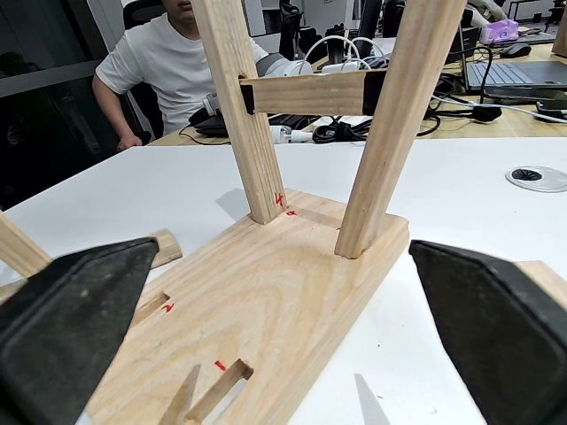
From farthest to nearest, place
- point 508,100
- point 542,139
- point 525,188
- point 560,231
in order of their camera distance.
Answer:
point 508,100 → point 542,139 → point 525,188 → point 560,231

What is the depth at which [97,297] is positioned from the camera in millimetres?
65

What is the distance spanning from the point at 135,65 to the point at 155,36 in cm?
14.5

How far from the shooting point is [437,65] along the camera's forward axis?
0.132 m

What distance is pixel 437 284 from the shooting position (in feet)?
0.256

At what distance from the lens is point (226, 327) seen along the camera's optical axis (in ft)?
0.552

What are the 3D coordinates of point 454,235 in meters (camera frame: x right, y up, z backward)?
(0.153, -0.007, -0.239)

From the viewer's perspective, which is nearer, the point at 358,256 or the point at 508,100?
the point at 358,256

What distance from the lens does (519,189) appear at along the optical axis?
278 millimetres

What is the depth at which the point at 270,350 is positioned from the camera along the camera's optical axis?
0.152 m

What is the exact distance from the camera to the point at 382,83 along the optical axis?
14.9cm

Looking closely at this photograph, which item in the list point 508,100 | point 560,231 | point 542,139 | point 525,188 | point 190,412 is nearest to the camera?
point 190,412

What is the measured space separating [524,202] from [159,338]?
340 mm

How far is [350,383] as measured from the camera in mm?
156

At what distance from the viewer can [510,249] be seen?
21.7cm

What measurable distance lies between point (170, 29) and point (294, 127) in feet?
2.700

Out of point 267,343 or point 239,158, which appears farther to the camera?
point 239,158

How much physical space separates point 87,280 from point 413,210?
284 millimetres

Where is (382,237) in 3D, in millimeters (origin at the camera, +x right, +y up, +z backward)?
(78, -8, -212)

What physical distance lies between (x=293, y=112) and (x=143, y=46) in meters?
1.176

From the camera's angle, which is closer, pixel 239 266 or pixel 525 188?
pixel 239 266

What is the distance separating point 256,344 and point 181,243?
17.7 cm

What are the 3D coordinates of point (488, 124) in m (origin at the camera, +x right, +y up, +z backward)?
(0.349, 0.176, -0.456)
